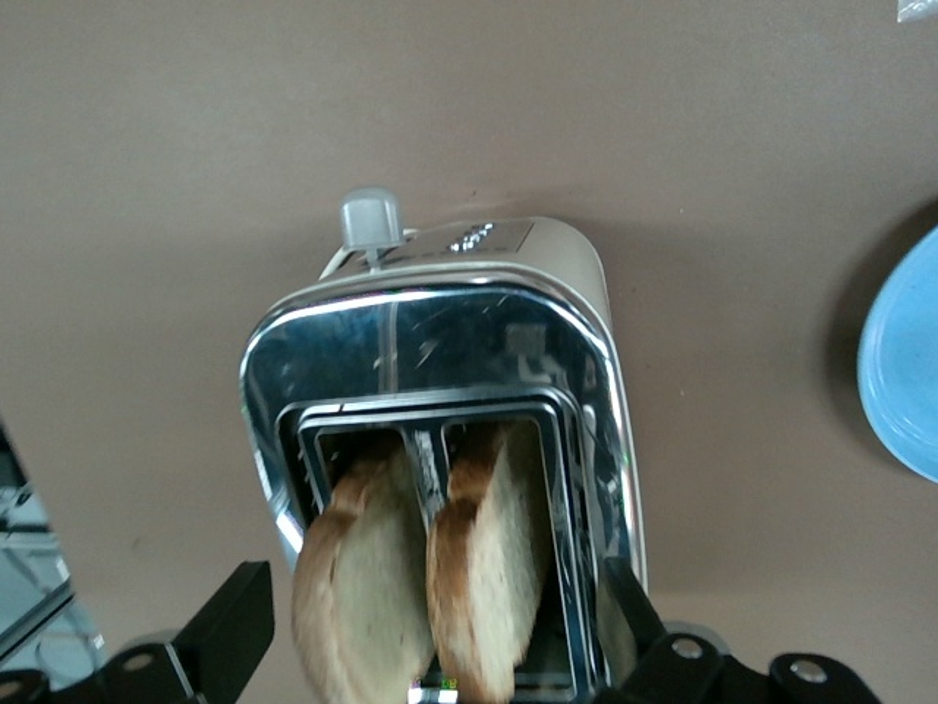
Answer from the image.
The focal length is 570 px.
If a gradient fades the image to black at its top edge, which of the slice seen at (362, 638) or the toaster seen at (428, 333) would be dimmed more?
The toaster.

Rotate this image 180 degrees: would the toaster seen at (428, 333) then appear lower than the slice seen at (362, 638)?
Yes.

